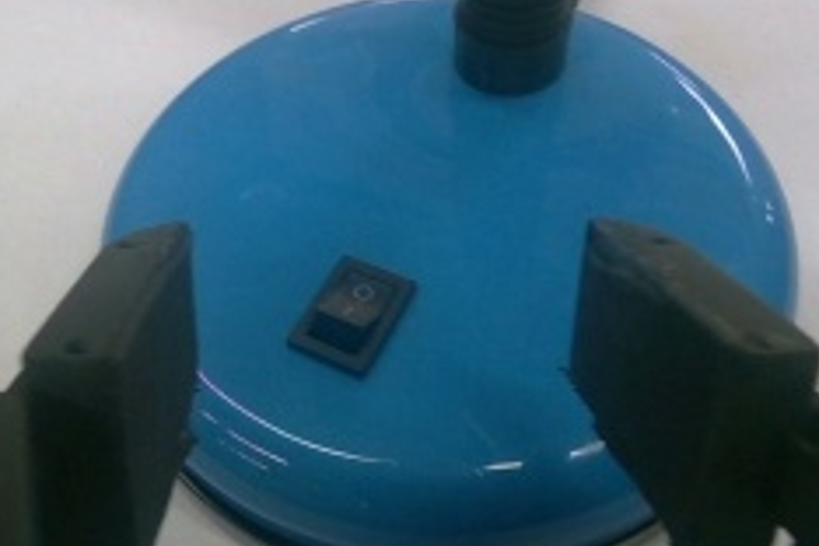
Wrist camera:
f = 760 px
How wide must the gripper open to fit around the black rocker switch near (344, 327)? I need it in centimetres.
I'd say 1.4 cm.
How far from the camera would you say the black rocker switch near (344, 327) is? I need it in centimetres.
The depth is 13.0 cm.
